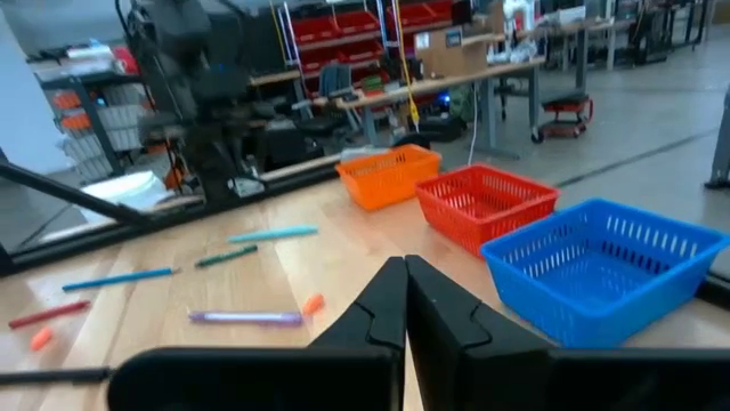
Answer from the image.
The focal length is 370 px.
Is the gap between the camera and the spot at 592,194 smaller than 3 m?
yes
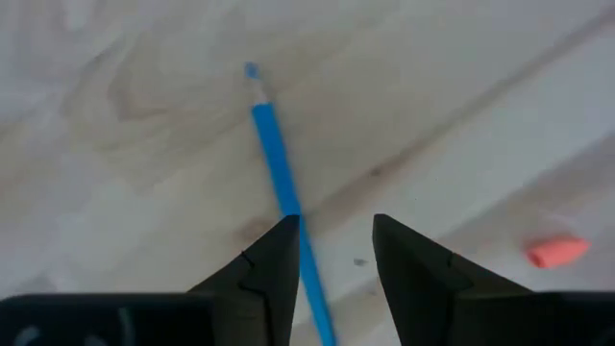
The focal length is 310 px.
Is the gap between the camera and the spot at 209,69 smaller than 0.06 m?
no
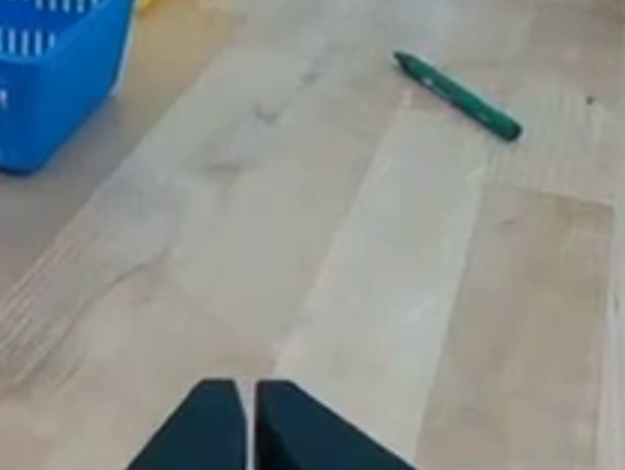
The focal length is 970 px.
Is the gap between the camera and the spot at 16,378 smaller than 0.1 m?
no
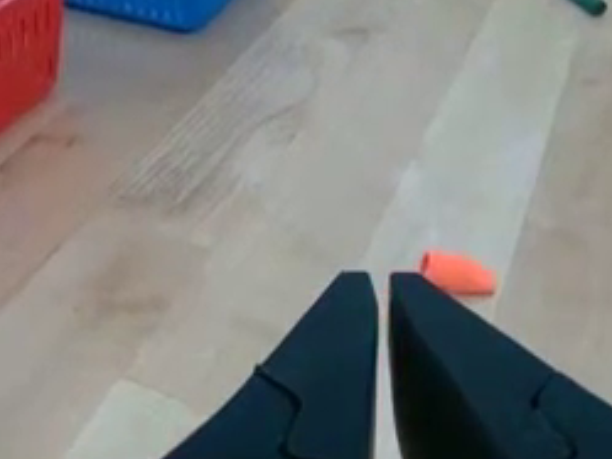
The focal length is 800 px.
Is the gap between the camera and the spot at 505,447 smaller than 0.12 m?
yes
